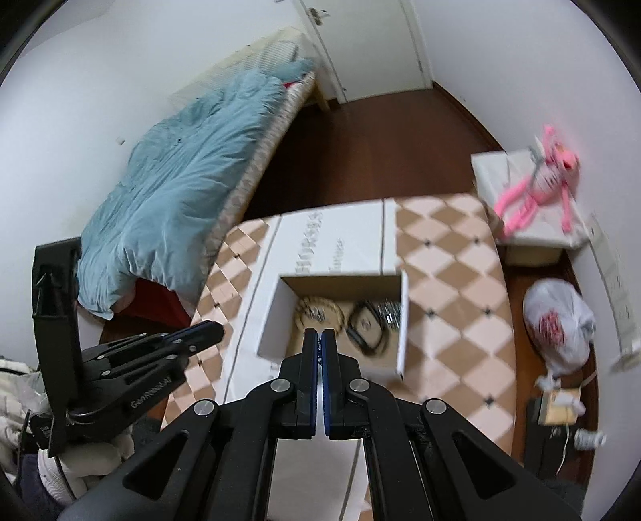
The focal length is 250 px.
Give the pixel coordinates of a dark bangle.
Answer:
(369, 325)

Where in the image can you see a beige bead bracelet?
(339,317)

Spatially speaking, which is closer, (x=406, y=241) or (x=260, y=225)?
(x=406, y=241)

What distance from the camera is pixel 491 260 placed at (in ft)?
1.019

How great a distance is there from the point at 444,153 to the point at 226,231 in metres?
1.199

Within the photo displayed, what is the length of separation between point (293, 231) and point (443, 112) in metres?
1.713

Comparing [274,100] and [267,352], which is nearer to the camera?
[267,352]

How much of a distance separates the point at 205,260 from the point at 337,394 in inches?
24.22

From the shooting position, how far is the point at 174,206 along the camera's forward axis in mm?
522

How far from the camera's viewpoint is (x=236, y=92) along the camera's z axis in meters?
1.274

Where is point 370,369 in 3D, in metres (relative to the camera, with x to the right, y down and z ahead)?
(0.054, 0.101, 0.240)

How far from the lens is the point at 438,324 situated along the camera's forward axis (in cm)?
30.0

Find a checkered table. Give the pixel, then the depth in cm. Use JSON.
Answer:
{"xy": [453, 281], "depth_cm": 32.3}

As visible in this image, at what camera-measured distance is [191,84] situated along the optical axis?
65.79 inches

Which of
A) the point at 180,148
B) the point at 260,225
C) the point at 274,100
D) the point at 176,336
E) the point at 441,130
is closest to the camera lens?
the point at 176,336

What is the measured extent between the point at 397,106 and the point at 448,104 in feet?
1.440

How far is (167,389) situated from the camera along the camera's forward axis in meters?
0.111

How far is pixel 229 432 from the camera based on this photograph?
63 millimetres

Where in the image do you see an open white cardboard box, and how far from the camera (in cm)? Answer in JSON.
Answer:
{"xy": [267, 321], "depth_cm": 32.2}

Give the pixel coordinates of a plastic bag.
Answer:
(561, 325)

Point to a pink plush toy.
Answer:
(541,188)

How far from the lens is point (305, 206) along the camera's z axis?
1269mm

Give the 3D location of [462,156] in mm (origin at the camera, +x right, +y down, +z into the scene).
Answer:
(786, -635, 1075)
